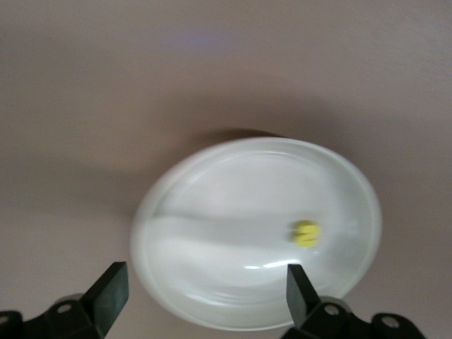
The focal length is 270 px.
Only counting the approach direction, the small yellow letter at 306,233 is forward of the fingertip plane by 7 cm.
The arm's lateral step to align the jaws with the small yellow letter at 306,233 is 8 cm right.
